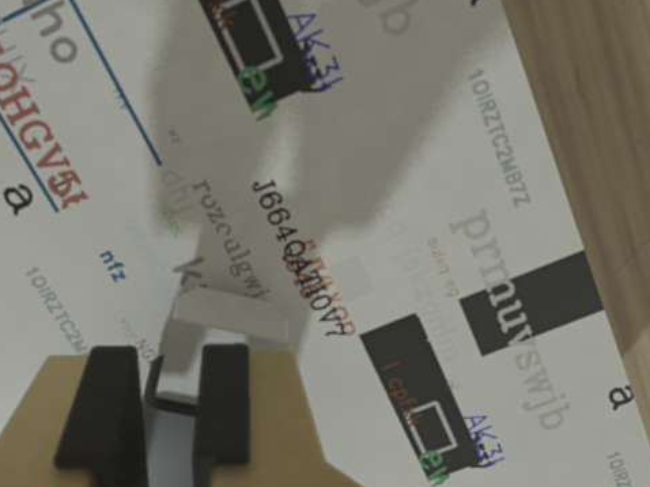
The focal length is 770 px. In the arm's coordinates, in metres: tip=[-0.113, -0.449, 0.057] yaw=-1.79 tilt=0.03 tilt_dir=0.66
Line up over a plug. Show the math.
Plug: pixel (178, 401)
Spot straight below the gripper: (182, 377)
Error right in the image ≈ 0.000 m
Error up in the image ≈ -0.003 m
Image right, in the arm's axes = (cos(yaw), sin(yaw)) = (cos(-1.79), sin(-1.79)) = (-0.217, -0.976)
Image up, in the arm's axes = (-sin(yaw), cos(yaw)) = (0.976, -0.217)
Move = error right × image right + error up × image up = 0.000 × (-0.217, -0.976) + (-0.003) × (0.976, -0.217) = (-0.003, 0.001) m
New position = tip + move = (-0.113, -0.449) + (-0.003, 0.001) = (-0.116, -0.448) m
Length of the move = √((-0.003)² + 0.001²) = 0.003 m
Lined up to begin with (within 0.02 m)? 0.003 < 0.02, so yes
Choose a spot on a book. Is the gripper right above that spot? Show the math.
Book: pixel (121, 168)
Spot straight below the gripper: (182, 377)
Error right in the image ≈ -0.008 m
Error up in the image ≈ 0.027 m
Image right, in the arm's axes = (cos(yaw), sin(yaw)) = (cos(-1.79), sin(-1.79)) = (-0.217, -0.976)
Image up, in the arm's axes = (-sin(yaw), cos(yaw)) = (0.976, -0.217)
Move = error right × image right + error up × image up = -0.008 × (-0.217, -0.976) + 0.027 × (0.976, -0.217) = (0.028, 0.002) m
New position = tip + move = (-0.113, -0.449) + (0.028, 0.002) = (-0.085, -0.447) m
Length of the move = √(0.028² + 0.002²) = 0.028 m
Lined up (within 0.02 m)? 0.028 ≥ 0.02, so no
